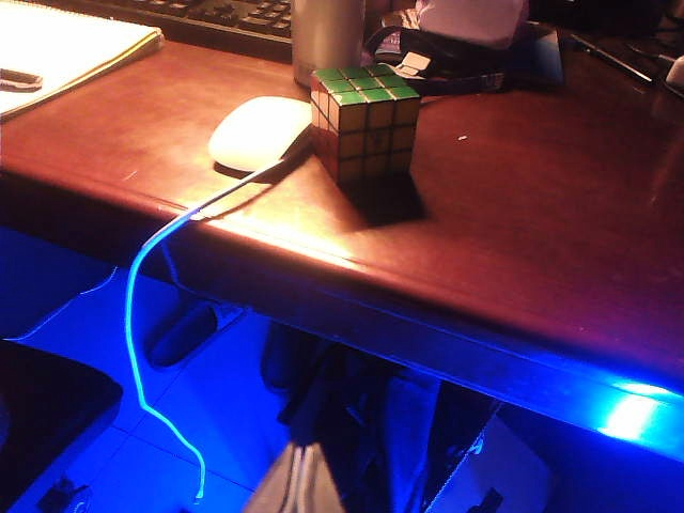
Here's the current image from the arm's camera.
To move the view from the white mouse near [250, 141] over to the cube near [364, 107], should the camera pan right or left? Answer: Right.
If the white mouse near [250, 141] stays put and the cube near [364, 107] is nudged sideways toward it, is the cube near [364, 107] nudged left or right? Answer: Left.
